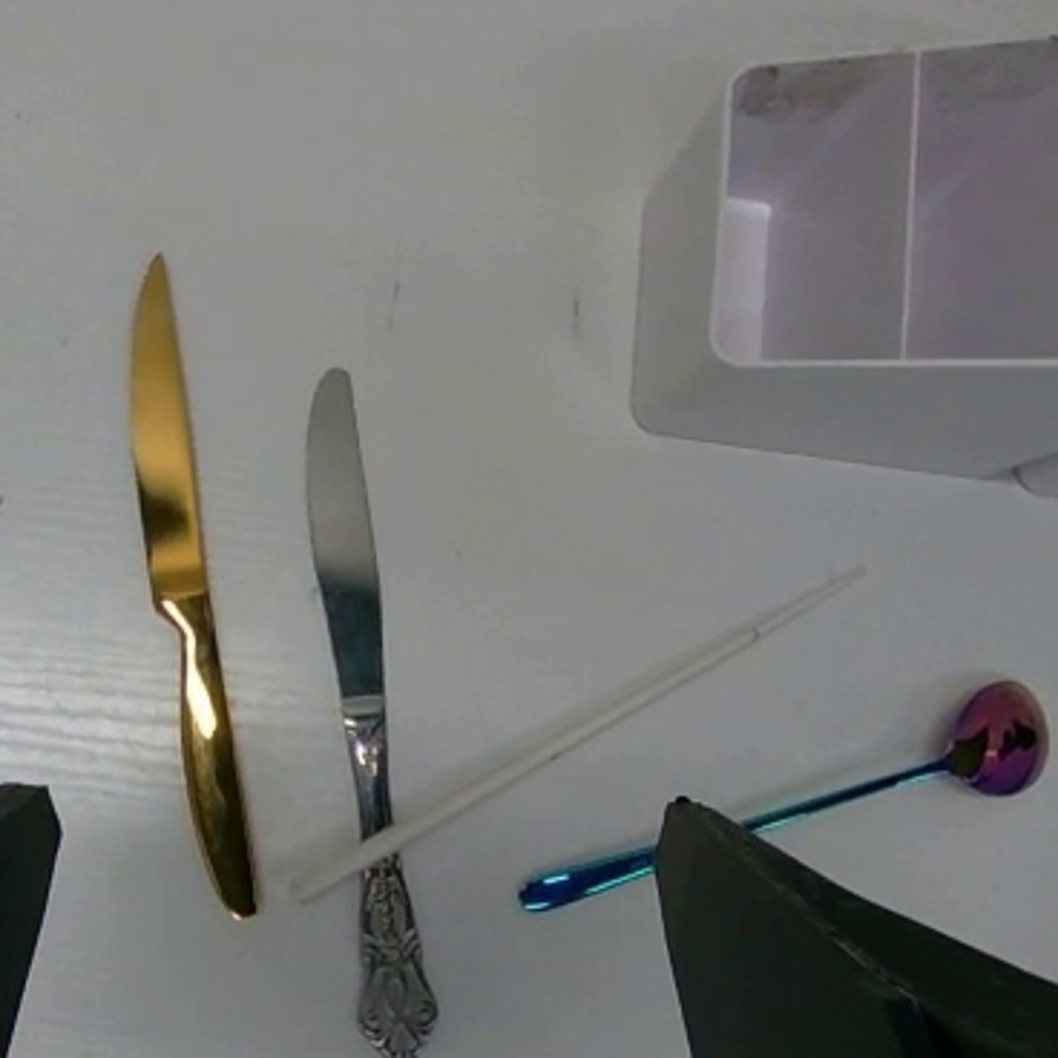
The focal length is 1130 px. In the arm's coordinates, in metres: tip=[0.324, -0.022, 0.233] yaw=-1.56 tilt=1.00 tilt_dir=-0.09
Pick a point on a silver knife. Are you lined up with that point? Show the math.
Silver knife: pixel (398, 1013)
Spot straight below the gripper: (268, 816)
Gap right in the picture ~ 0.043 m
Gap up in the picture ~ -0.063 m
Picture right, in the arm's axes = (cos(yaw), sin(yaw)) = (cos(-1.56), sin(-1.56)) = (0.011, -1.000)
Picture up, in the arm's axes = (-sin(yaw), cos(yaw)) = (1.000, 0.011)
Move = gap right * picture right + gap up * picture up = 0.043 * (0.011, -1.000) + (-0.063) * (1.000, 0.011) = (-0.063, -0.044) m
Target = tip + move = (0.324, -0.022) + (-0.063, -0.044) = (0.261, -0.066) m
Distance to move = sqrt((-0.063)**2 + (-0.044)**2) = 0.077 m
Lined up (within 0.02 m)? 0.077 >= 0.02, so no
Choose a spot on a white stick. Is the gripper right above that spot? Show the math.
White stick: pixel (332, 869)
Spot straight below the gripper: (268, 816)
Gap right in the picture ~ 0.021 m
Gap up in the picture ~ -0.017 m
Picture right, in the arm's axes = (cos(yaw), sin(yaw)) = (cos(-1.56), sin(-1.56)) = (0.011, -1.000)
Picture up, in the arm's axes = (-sin(yaw), cos(yaw)) = (1.000, 0.011)
Move = gap right * picture right + gap up * picture up = 0.021 * (0.011, -1.000) + (-0.017) * (1.000, 0.011) = (-0.017, -0.021) m
Target = tip + move = (0.324, -0.022) + (-0.017, -0.021) = (0.307, -0.043) m
Distance to move = sqrt((-0.017)**2 + (-0.021)**2) = 0.027 m
Lined up (within 0.02 m)? 0.027 >= 0.02, so no
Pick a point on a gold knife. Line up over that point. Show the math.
Gold knife: pixel (159, 395)
Spot straight below the gripper: (268, 816)
Gap right in the picture ~ -0.040 m
Gap up in the picture ~ 0.136 m
Picture right, in the arm's axes = (cos(yaw), sin(yaw)) = (cos(-1.56), sin(-1.56)) = (0.011, -1.000)
Picture up, in the arm's axes = (-sin(yaw), cos(yaw)) = (1.000, 0.011)
Move = gap right * picture right + gap up * picture up = -0.040 * (0.011, -1.000) + 0.136 * (1.000, 0.011) = (0.136, 0.041) m
Target = tip + move = (0.324, -0.022) + (0.136, 0.041) = (0.460, 0.019) m
Distance to move = sqrt(0.136**2 + 0.041**2) = 0.142 m
Already lined up (within 0.02 m)? 0.142 >= 0.02, so no
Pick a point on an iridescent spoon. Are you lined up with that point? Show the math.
Iridescent spoon: pixel (999, 740)
Spot straight below the gripper: (268, 816)
Gap right in the picture ~ 0.255 m
Gap up in the picture ~ 0.028 m
Picture right, in the arm's axes = (cos(yaw), sin(yaw)) = (cos(-1.56), sin(-1.56)) = (0.011, -1.000)
Picture up, in the arm's axes = (-sin(yaw), cos(yaw)) = (1.000, 0.011)
Move = gap right * picture right + gap up * picture up = 0.255 * (0.011, -1.000) + 0.028 * (1.000, 0.011) = (0.031, -0.255) m
Target = tip + move = (0.324, -0.022) + (0.031, -0.255) = (0.355, -0.277) m
Distance to move = sqrt(0.031**2 + (-0.255)**2) = 0.257 m
Lined up (within 0.02 m)? 0.257 >= 0.02, so no
